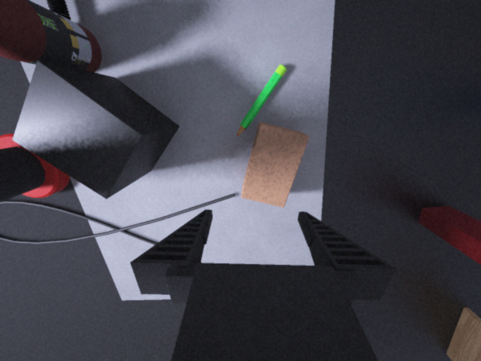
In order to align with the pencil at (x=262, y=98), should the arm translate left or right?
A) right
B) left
A) right
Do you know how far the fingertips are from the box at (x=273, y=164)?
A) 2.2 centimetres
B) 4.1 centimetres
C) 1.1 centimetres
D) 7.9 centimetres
D) 7.9 centimetres
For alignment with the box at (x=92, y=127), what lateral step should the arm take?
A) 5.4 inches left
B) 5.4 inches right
A) 5.4 inches left
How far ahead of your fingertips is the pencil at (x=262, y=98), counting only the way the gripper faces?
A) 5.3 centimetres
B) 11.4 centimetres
B) 11.4 centimetres
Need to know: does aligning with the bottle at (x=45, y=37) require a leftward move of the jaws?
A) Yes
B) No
A) Yes
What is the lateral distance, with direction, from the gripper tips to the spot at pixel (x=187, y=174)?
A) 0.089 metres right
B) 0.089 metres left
B) 0.089 metres left
